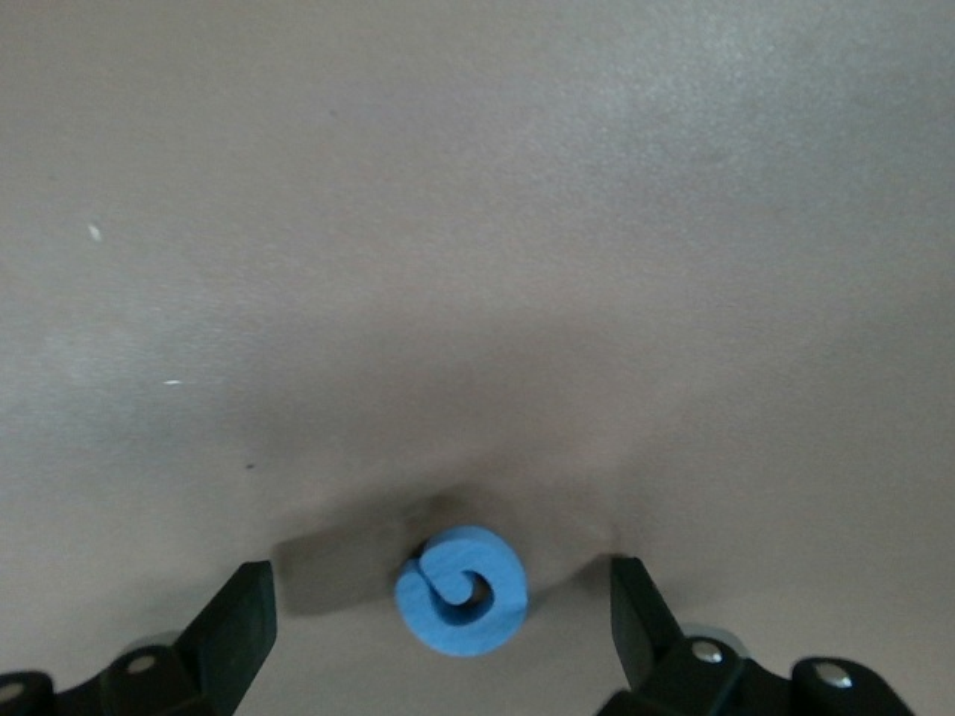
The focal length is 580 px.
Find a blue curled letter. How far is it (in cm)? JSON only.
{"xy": [461, 589], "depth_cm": 14.5}
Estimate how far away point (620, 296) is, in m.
0.137
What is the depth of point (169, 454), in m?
0.148
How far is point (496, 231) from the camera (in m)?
0.136
